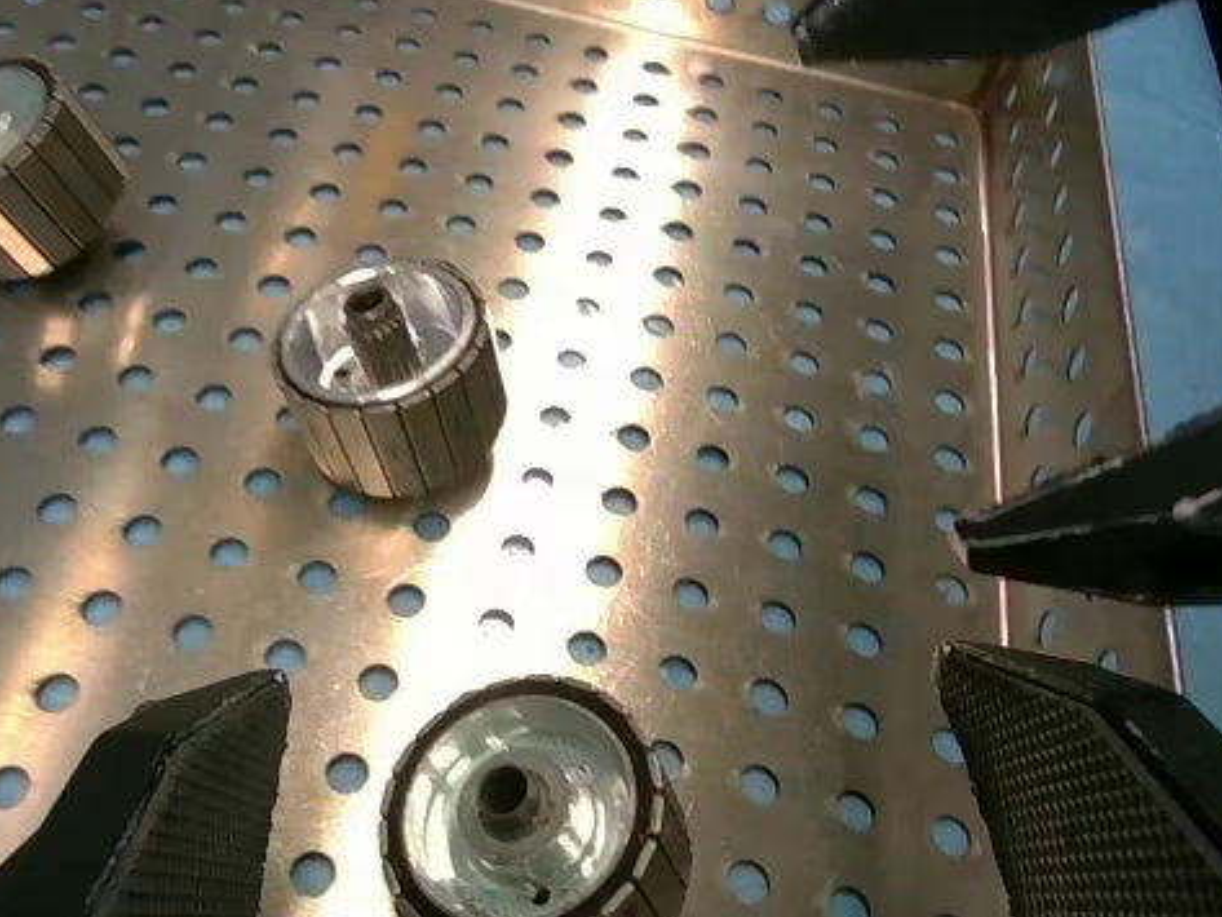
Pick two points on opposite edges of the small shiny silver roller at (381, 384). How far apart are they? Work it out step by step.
Physical size ≈ 3.4 cm
Edges: (291, 402), (493, 362)
Size in pixels = √((493 − 291)² + (402 − 362)²) = 206 px
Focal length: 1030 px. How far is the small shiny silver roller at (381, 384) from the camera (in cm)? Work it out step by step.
Depth = focal length × physical size / size in pixels = 1030 × 3.4 / 206 = 17.0 cm
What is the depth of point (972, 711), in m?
0.099
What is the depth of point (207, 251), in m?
0.221
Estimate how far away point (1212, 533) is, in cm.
8.1
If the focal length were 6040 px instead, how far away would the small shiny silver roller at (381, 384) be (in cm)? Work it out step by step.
Depth = focal length × physical size / size in pixels = 6040 × 3.4 / 206 = 99.7 cm
